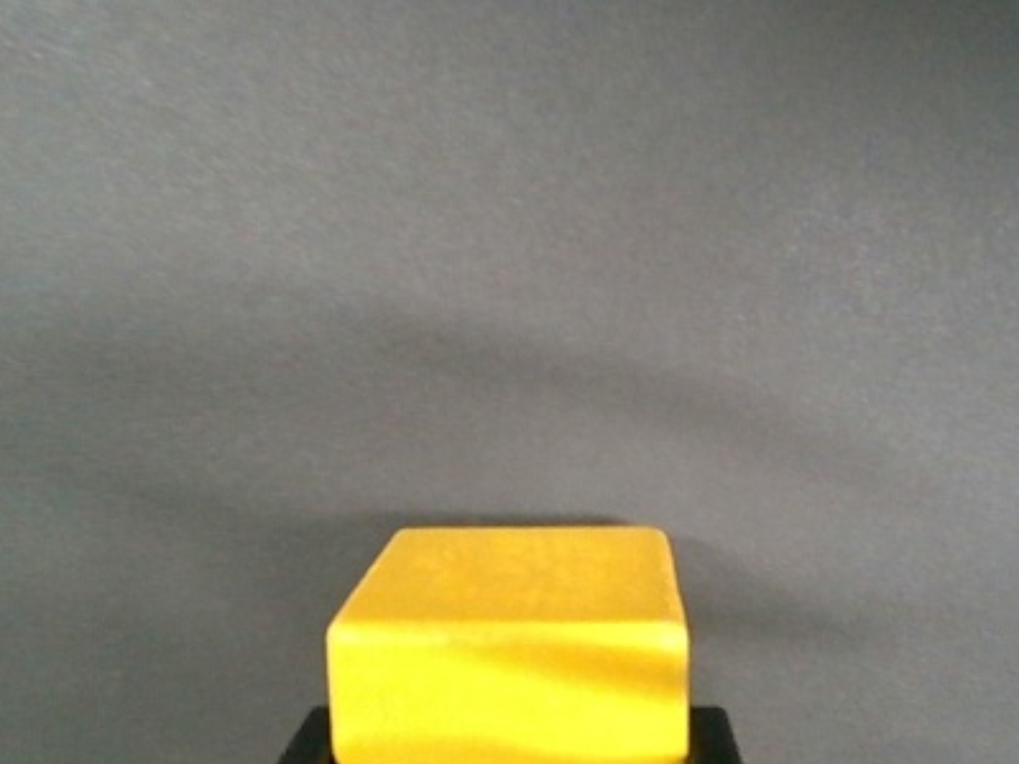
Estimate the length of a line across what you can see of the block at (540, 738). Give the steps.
Actual span ≈ 4.9 cm
Edges: (330, 738), (690, 738)
Span in pixels = 690 − 330 = 360 px
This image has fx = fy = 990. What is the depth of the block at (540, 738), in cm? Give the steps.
Distance from the camera = focal length × actual span / span in pixels = 990 × 4.9 / 360 = 13.5 cm
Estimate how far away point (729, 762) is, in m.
0.14
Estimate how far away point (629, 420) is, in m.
0.20
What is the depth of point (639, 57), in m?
0.19
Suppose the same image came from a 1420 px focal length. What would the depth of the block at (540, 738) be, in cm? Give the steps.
Distance from the camera = focal length × actual span / span in pixels = 1420 × 4.9 / 360 = 19.3 cm
